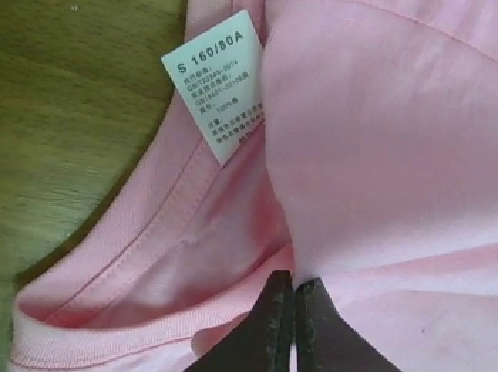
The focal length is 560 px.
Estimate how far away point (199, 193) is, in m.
0.19
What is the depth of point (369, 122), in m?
0.20
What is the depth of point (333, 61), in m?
0.19
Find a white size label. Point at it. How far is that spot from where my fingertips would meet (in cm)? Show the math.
Where the fingertips would meet: at (292, 277), depth: about 14.9 cm
White size label: at (214, 83), depth: about 18.1 cm
Ahead = object depth - fingertip depth = 18.1 - 14.9 = 3.2 cm
Right of the fingertips: about -2.6 cm
Down from the fingertips: about -5.9 cm
Distance = sqrt(ahead^2 + right^2 + down^2) = sqrt(3.2^2 + (-2.6)^2 + (-5.9)^2) = 7.2 cm
